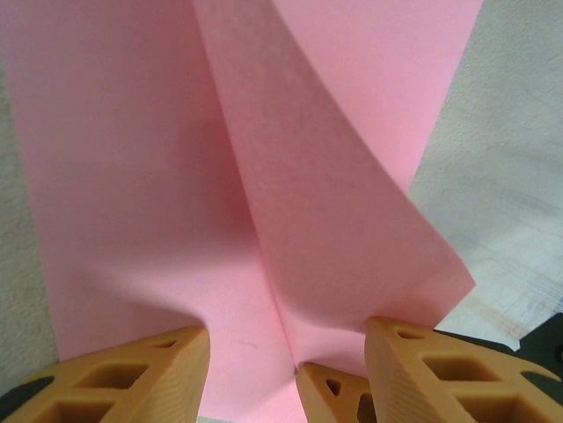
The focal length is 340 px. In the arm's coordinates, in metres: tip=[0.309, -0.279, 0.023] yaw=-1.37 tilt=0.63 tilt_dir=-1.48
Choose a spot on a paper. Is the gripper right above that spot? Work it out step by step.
Paper: pixel (132, 176)
Where the gripper would land: (263, 314)
Error right in the image ≈ -0.027 m
Error up in the image ≈ 0.050 m
Image right, in the arm's axes = (cos(yaw), sin(yaw)) = (cos(-1.37), sin(-1.37)) = (0.199, -0.980)
Image up, in the arm's axes = (-sin(yaw), cos(yaw)) = (0.980, 0.199)
Move = error right × image right + error up × image up = -0.027 × (0.199, -0.980) + 0.050 × (0.980, 0.199) = (0.044, 0.036) m
Goal = tip + move = (0.309, -0.279) + (0.044, 0.036) = (0.353, -0.243) m
Distance to move = √(0.044² + 0.036²) = 0.057 m
Lined up (within 0.02 m)? 0.057 ≥ 0.02, so no
